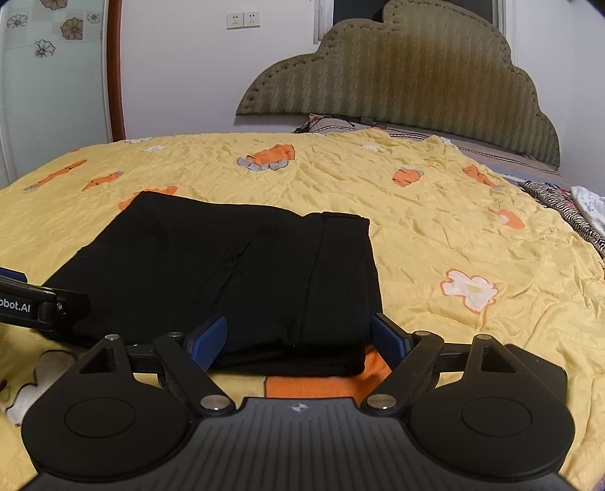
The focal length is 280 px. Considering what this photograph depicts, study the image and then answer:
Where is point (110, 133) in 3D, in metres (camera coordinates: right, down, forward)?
(-1.144, -0.746, 1.264)

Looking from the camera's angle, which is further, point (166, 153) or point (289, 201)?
point (166, 153)

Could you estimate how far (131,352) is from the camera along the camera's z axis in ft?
0.26

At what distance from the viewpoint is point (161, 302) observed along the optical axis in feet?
0.59

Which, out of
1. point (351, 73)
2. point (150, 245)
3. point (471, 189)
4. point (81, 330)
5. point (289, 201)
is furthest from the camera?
point (351, 73)

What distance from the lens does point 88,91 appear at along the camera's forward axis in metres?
1.01

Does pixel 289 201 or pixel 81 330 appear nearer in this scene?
pixel 81 330

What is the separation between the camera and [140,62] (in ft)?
3.43

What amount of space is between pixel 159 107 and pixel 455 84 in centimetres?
159.9

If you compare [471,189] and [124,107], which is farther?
[124,107]

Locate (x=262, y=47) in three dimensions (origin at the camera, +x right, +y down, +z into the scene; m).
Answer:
(-0.196, -1.033, 1.085)

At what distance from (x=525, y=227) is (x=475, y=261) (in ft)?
0.69

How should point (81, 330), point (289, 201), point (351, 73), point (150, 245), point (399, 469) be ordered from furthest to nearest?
point (351, 73)
point (289, 201)
point (150, 245)
point (81, 330)
point (399, 469)

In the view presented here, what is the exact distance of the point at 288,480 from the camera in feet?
0.12

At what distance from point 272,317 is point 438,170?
1.675 feet

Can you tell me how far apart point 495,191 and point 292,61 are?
1102mm

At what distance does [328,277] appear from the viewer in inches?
8.05

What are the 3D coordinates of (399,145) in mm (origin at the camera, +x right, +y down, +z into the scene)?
(240, -284, 637)

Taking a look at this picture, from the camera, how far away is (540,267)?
0.27m

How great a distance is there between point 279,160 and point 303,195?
0.480 feet

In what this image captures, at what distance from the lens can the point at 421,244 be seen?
0.954ft

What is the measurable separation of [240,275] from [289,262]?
39mm

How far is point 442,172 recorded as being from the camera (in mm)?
510
